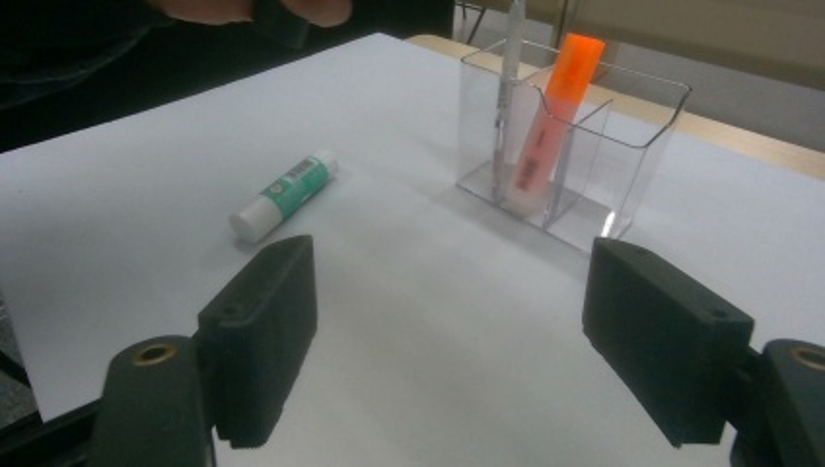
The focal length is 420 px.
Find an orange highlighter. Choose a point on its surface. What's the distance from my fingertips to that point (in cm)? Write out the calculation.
Where the fingertips would meet: at (445, 258), depth ≈ 11.2 cm
Orange highlighter: at (580, 53), depth ≈ 26.2 cm
Ahead = object depth - fingertip depth = 26.2 - 11.2 = 15.0 cm
Right of the fingertips ≈ 9.6 cm
Down from the fingertips ≈ -11.9 cm
Distance = sqrt(ahead^2 + right^2 + down^2) = sqrt(15.0^2 + 9.6^2 + (-11.9)^2) = 21.4 cm
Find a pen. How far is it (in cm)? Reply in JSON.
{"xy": [508, 94], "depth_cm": 26.2}
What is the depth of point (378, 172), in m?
0.36
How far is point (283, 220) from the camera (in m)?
0.32
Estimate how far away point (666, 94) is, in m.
0.25
